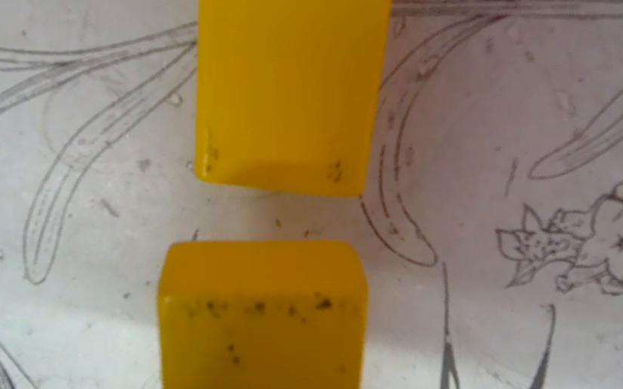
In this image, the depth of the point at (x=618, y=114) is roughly 4 in.
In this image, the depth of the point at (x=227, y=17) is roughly 3 in.
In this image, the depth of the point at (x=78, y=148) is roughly 4 in.
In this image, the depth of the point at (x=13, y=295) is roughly 4 in.
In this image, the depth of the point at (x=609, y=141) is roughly 4 in.
